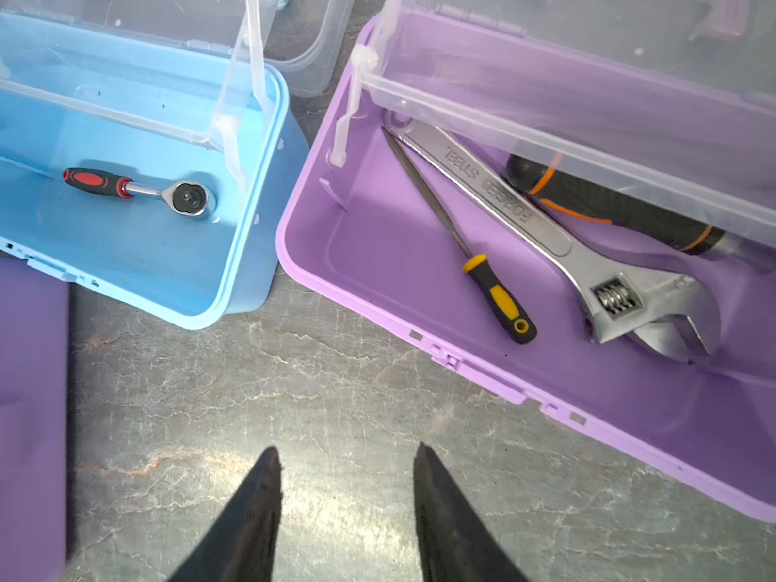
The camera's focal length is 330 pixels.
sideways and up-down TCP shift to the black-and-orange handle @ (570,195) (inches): right 5, then up 2
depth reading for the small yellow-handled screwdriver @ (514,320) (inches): 8
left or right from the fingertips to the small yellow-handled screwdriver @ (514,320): right
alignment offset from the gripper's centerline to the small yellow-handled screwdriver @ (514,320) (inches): right 4, then down 1
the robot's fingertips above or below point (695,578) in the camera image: above
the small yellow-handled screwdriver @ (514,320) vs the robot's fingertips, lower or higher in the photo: higher
